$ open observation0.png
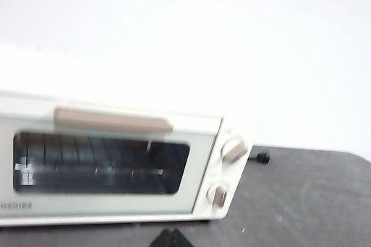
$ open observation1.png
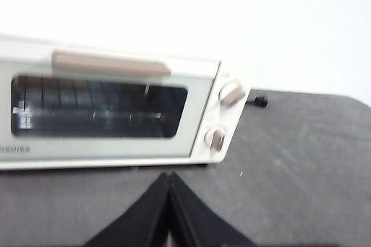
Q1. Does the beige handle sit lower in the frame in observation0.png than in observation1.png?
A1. yes

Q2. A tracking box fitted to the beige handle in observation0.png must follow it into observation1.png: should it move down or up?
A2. up

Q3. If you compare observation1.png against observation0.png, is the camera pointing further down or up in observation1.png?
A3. down

